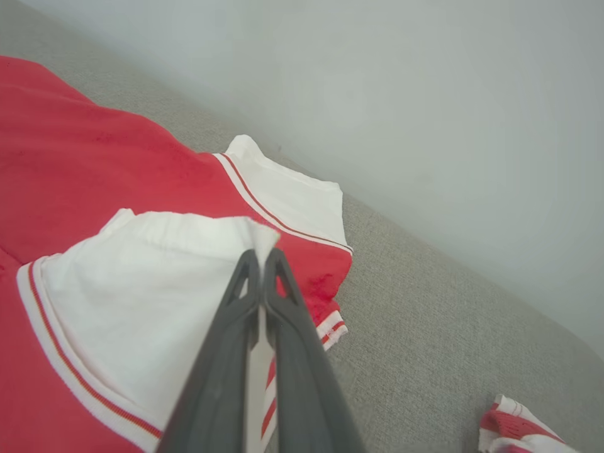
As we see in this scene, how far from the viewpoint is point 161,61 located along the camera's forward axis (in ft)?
1.648

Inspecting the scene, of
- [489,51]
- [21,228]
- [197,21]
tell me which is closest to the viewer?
[21,228]

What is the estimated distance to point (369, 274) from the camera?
0.277 m

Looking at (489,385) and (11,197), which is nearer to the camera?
(11,197)

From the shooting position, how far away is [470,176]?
0.419 meters

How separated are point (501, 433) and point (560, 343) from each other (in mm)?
196

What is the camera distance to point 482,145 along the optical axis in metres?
0.393

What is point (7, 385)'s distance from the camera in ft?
0.434

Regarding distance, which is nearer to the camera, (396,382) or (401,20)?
(396,382)

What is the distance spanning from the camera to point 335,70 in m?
0.411

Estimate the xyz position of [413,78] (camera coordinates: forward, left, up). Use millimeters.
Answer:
(383, -128, 171)

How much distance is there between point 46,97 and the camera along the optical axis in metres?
0.245

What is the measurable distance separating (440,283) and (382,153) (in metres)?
0.209

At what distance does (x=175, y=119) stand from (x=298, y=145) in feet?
0.689

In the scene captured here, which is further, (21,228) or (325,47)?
(325,47)

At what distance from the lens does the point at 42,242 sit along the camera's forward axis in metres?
0.187

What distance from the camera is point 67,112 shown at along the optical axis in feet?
0.812

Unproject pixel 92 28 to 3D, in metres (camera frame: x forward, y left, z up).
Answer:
(0.513, 0.359, 0.341)

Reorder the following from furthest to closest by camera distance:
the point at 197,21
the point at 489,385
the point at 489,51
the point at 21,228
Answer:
the point at 197,21 → the point at 489,51 → the point at 489,385 → the point at 21,228

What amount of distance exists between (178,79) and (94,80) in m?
0.207

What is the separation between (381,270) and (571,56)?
10.88 inches

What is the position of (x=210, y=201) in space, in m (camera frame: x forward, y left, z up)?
(0.259, 0.078, 0.022)

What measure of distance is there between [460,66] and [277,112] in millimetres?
239
